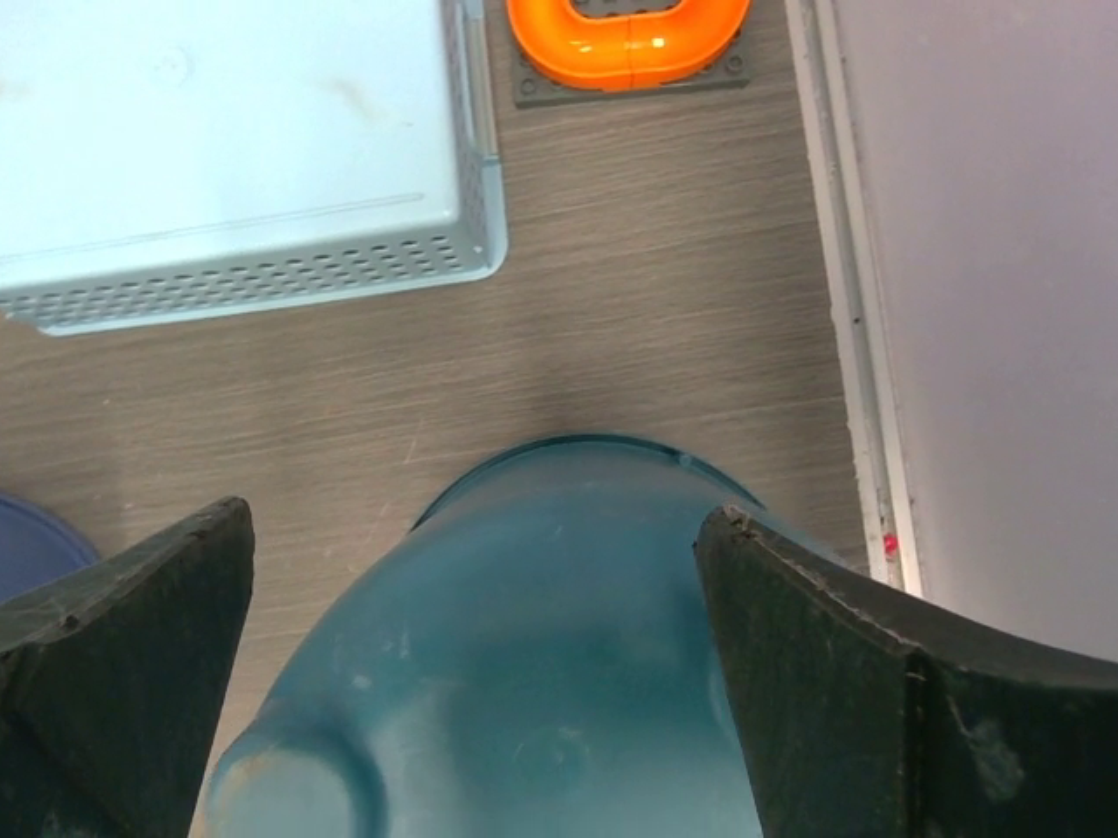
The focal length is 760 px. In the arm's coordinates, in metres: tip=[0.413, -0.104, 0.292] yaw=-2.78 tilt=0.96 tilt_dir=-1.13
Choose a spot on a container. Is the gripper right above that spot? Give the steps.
Container: pixel (544, 664)
Spot straight below the gripper: (488, 515)
Error right in the image ~ 0.013 m
Error up in the image ~ -0.030 m
Image right, in the arm's axes = (cos(yaw), sin(yaw)) = (cos(-2.78), sin(-2.78)) = (-0.935, -0.354)
Image up, in the arm's axes = (-sin(yaw), cos(yaw)) = (0.354, -0.935)
Move = error right * image right + error up * image up = 0.013 * (-0.935, -0.354) + (-0.030) * (0.354, -0.935) = (-0.023, 0.023) m
Goal = tip + move = (0.413, -0.104) + (-0.023, 0.023) = (0.390, -0.081) m
Distance to move = sqrt((-0.023)**2 + 0.023**2) = 0.033 m
Lined up (within 0.02 m)? 0.033 >= 0.02, so no
